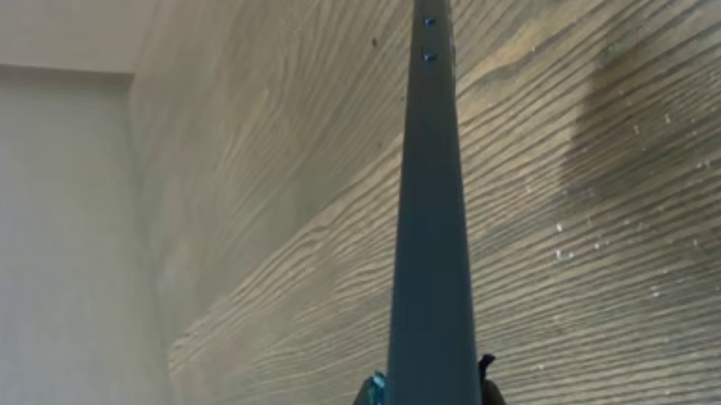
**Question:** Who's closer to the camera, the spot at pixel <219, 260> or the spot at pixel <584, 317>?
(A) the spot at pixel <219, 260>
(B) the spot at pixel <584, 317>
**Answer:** B

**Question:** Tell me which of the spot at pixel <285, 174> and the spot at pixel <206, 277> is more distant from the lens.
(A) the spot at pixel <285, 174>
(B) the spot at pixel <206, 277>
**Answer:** B

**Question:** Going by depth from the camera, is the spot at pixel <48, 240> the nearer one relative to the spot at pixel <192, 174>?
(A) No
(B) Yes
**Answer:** A

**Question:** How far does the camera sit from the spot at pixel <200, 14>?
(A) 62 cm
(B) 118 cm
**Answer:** A

